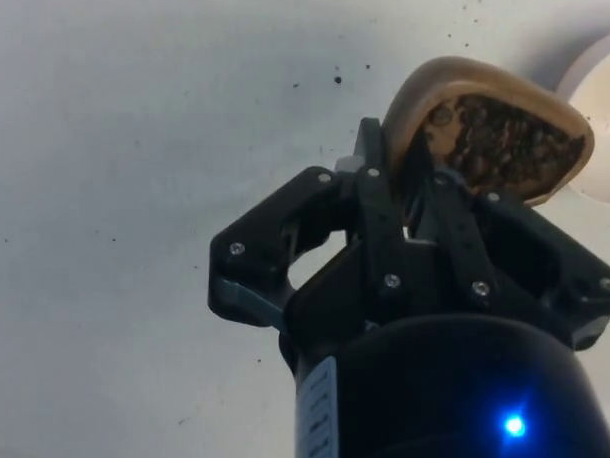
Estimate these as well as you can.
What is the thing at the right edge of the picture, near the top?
It is a white, round object that looks like a bowl or cup, only partly in view.
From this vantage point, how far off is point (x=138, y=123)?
The depth is 41.1 centimeters.
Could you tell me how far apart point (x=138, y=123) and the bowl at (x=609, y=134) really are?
The distance is about 31.9 centimeters.
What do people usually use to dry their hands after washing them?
A towel
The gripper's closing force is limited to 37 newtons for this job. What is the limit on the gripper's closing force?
The limit is 37 newtons.
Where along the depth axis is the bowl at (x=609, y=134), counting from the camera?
41.7 centimeters from the camera.
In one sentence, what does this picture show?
A black gripper holds a tan scoop-shaped container of dark bits above a light, speckled surface.
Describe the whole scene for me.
A black robot gripper with a glowing blue light reaches over a pale surface. It is holding a tan scoop-like container with dark brown bits inside. Small dark specks are scattered on the surface, and part of a white round object shows at the right edge.
